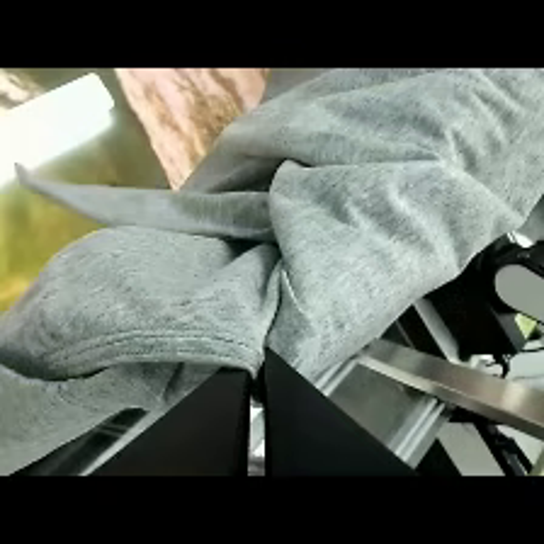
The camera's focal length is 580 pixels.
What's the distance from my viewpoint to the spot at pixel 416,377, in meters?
0.499 m
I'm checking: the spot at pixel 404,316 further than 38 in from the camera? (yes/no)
No
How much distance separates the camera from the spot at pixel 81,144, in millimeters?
503 mm
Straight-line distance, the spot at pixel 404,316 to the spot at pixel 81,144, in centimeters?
40.3 cm
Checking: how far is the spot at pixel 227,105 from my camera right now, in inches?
23.3 in
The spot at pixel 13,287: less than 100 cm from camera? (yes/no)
Yes
